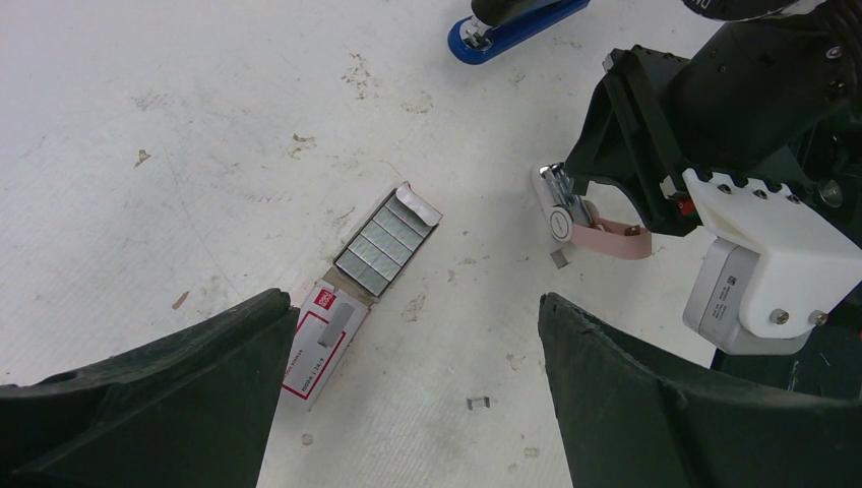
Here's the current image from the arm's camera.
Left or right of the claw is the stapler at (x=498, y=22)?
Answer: right
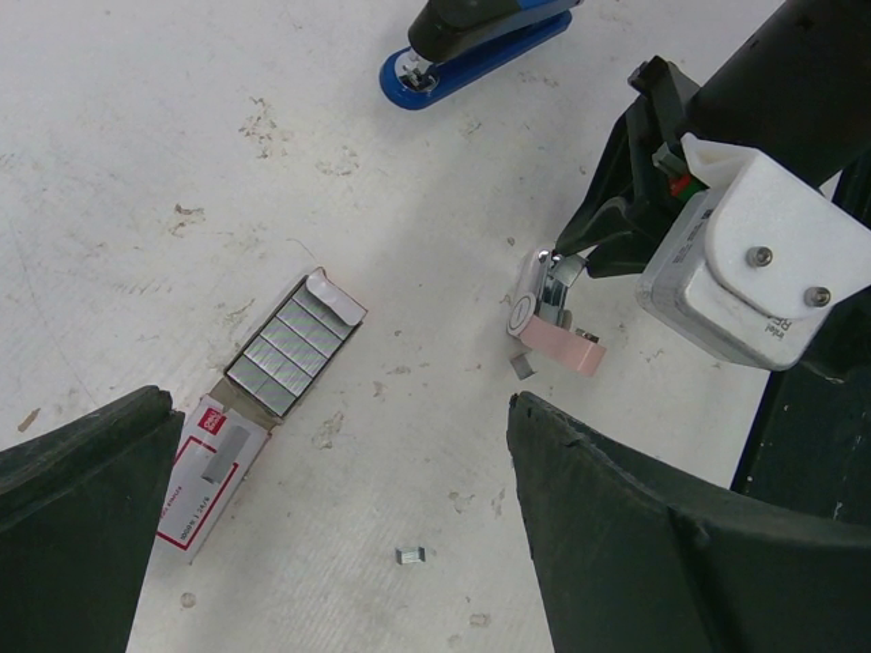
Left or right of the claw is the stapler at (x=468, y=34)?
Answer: right
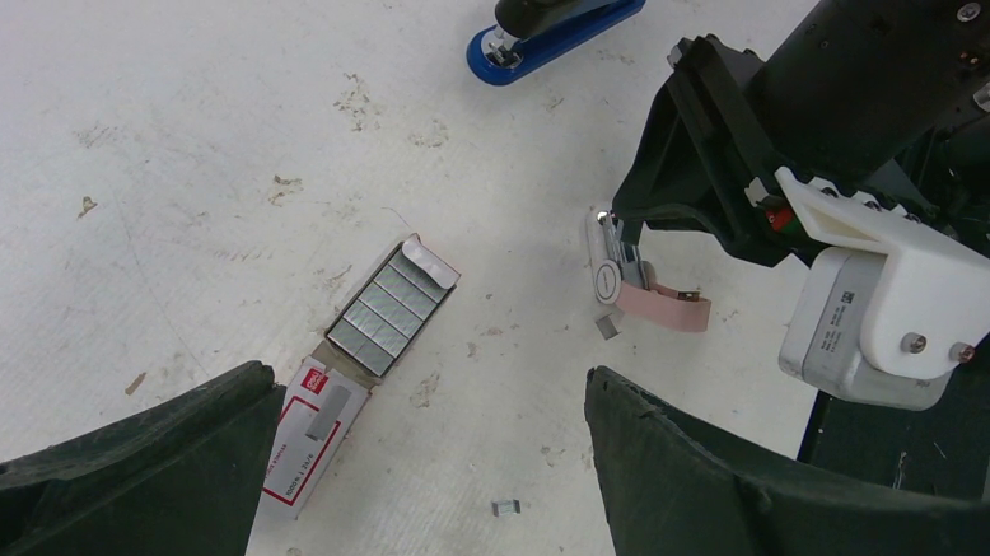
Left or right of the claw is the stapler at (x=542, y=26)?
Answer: right
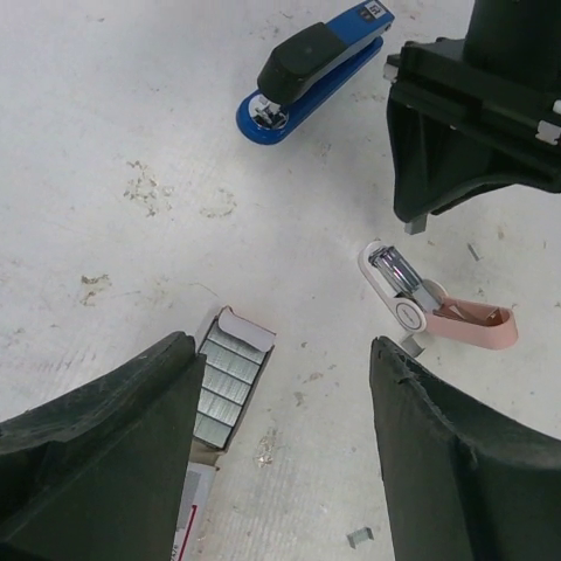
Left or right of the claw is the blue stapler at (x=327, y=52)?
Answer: right
